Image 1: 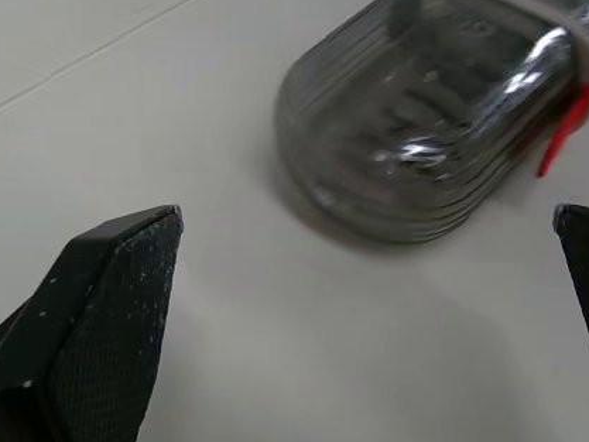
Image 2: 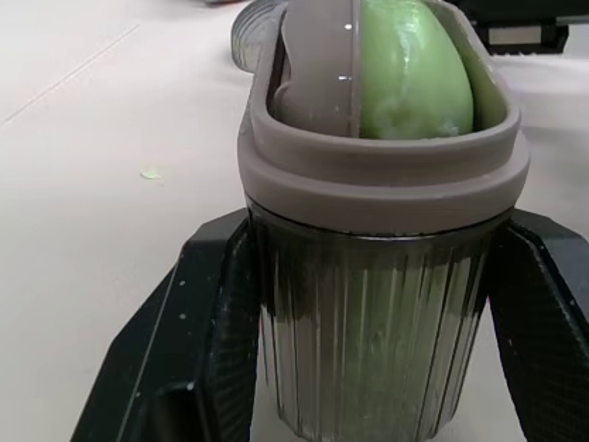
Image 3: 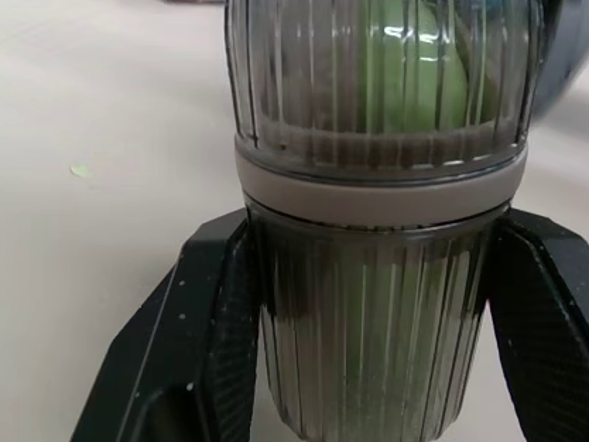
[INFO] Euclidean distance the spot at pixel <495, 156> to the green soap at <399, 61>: 1.9 centimetres
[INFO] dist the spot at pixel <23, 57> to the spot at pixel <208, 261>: 24.7 centimetres
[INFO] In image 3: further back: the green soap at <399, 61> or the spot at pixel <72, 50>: the spot at pixel <72, 50>
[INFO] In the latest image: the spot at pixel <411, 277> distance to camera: 7.6 centimetres
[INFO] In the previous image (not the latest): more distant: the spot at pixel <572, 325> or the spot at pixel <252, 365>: the spot at pixel <252, 365>
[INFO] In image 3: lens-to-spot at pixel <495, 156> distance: 7.2 centimetres
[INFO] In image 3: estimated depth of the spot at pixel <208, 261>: 7.5 centimetres
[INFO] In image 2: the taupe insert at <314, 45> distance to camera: 7.6 centimetres
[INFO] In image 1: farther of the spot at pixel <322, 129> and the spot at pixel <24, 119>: the spot at pixel <24, 119>
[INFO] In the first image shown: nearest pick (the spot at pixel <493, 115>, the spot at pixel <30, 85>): the spot at pixel <493, 115>
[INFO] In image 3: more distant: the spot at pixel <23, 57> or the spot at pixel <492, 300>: the spot at pixel <23, 57>
